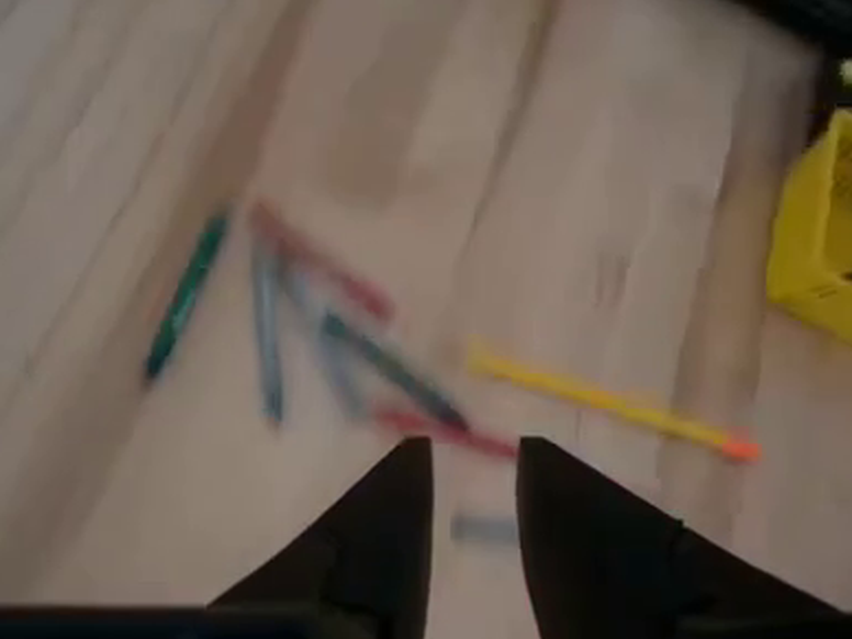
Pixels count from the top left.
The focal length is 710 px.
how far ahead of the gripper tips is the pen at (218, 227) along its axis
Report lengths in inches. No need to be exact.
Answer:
about 10 inches
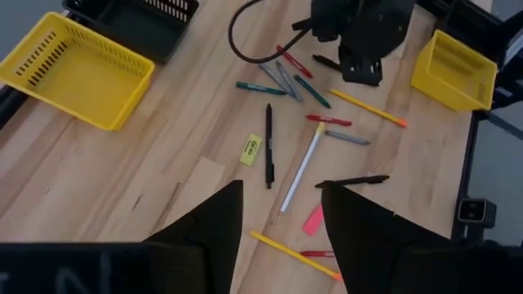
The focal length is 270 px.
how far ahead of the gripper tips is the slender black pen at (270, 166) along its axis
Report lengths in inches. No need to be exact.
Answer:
about 12 inches
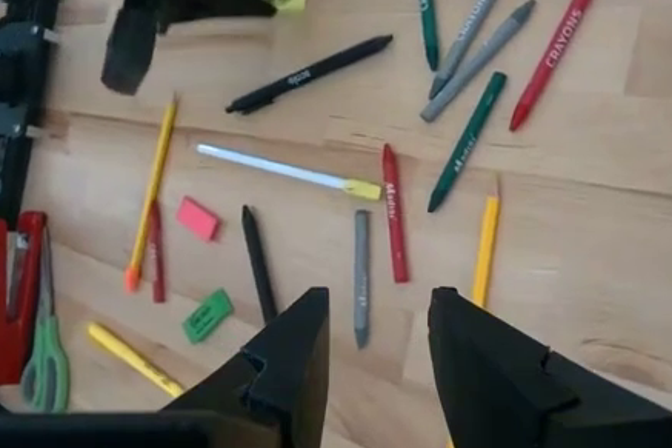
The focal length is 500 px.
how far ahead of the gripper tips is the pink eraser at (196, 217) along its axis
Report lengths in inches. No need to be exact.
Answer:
about 11 inches
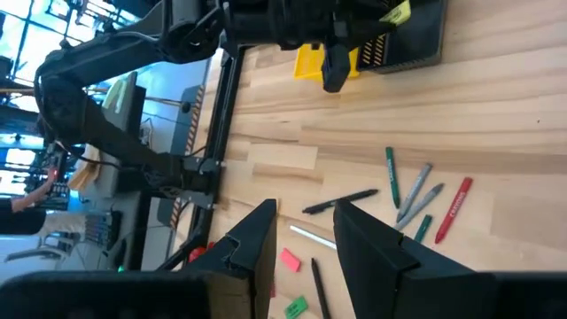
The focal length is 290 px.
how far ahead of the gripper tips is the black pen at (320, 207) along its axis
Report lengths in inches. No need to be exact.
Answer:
about 13 inches
